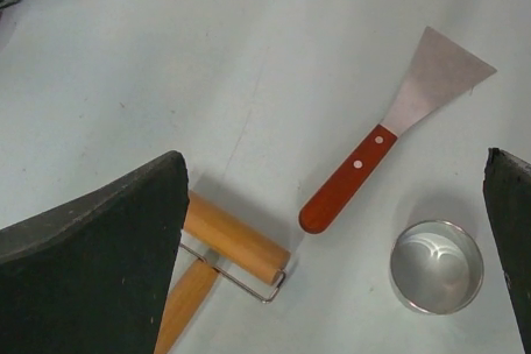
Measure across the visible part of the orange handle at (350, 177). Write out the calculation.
True span ≈ 11.4 cm
Opposite edges: (304, 229), (391, 132)
Span in the image = √((391 − 304)² + (229 − 132)²) = 130 px
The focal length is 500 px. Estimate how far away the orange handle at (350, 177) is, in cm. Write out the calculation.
Depth = focal length × true span ÷ span in the image = 500 × 11.4 ÷ 130 = 43.8 cm
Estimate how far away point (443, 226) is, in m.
0.401
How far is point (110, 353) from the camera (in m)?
0.098
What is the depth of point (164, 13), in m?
0.522
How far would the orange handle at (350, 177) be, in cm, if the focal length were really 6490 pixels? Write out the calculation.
Depth = focal length × true span ÷ span in the image = 6490 × 11.4 ÷ 130 = 569.1 cm
